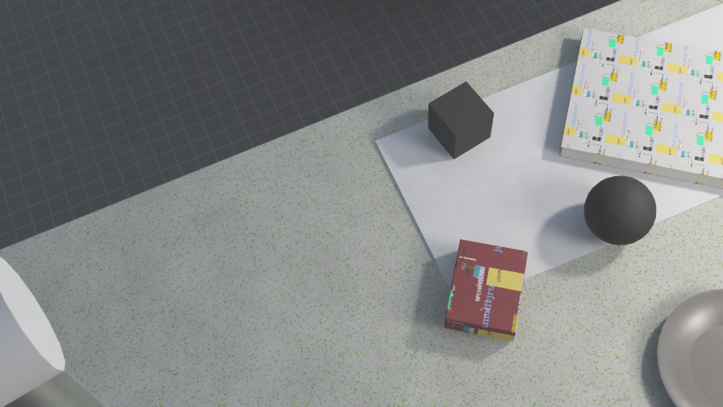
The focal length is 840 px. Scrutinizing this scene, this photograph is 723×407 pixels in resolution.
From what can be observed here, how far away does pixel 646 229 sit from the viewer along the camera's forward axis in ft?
2.575

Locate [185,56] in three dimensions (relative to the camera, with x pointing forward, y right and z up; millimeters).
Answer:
(1994, -417, 350)

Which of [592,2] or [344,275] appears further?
[592,2]

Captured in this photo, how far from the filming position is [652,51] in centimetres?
90.2

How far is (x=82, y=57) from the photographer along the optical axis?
2010mm

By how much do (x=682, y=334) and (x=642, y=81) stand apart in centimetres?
27.2

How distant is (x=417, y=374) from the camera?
2.568ft

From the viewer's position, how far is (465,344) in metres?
0.793

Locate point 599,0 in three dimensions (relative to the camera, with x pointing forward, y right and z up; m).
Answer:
(1.996, 0.567, 0.482)

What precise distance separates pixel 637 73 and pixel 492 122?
6.69 inches

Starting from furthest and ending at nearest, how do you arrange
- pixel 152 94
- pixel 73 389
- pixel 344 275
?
pixel 152 94, pixel 344 275, pixel 73 389

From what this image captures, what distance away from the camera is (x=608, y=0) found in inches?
78.53

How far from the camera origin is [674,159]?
842 mm

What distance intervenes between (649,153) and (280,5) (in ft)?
4.477

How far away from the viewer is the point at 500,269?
79.3 cm

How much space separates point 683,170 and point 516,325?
0.238 metres

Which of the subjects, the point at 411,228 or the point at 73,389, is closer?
the point at 73,389

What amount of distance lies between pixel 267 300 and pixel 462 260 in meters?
0.195

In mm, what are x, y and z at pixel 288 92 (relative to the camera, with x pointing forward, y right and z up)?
(1930, -168, 255)

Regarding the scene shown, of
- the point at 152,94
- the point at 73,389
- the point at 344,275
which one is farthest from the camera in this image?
the point at 152,94

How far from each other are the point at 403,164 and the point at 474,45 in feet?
3.767

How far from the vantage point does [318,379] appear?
0.786 m
